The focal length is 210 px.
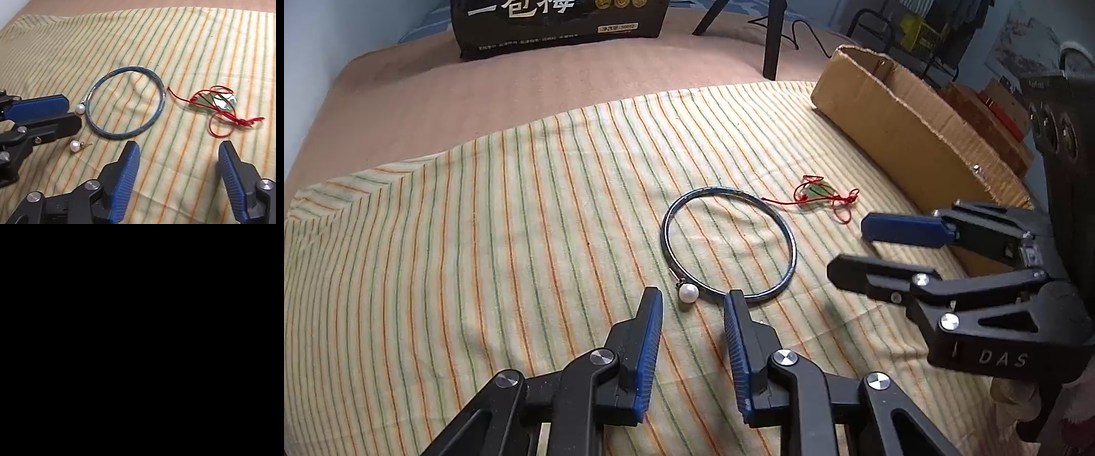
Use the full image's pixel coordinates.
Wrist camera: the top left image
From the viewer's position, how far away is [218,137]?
5.09 inches

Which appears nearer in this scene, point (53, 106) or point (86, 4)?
point (53, 106)

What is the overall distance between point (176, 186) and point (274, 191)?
0.067m

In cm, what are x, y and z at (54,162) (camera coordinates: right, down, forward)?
(-7.1, 4.3, 15.7)

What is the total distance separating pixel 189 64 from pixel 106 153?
0.100 m

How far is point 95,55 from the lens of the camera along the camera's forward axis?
0.685 ft

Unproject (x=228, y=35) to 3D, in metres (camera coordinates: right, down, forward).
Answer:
(0.085, -0.074, 0.173)

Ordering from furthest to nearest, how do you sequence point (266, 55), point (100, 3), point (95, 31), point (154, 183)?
point (100, 3)
point (95, 31)
point (266, 55)
point (154, 183)

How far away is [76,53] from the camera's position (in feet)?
0.719

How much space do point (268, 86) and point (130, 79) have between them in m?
0.116

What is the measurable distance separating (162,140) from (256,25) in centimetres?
15.2

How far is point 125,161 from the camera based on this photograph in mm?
100

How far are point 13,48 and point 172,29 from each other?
0.251 meters

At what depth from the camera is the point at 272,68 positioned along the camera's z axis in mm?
142

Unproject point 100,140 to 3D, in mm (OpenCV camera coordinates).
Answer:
(-29, 22, 156)

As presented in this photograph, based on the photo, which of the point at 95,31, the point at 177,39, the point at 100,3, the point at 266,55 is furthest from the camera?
the point at 100,3

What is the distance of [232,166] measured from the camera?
8.6 cm

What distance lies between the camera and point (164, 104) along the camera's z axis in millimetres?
156

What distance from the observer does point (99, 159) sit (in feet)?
0.486

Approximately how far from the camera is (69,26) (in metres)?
0.255

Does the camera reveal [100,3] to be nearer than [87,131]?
No

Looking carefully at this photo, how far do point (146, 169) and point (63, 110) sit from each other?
0.089 m

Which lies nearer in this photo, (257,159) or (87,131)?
(257,159)
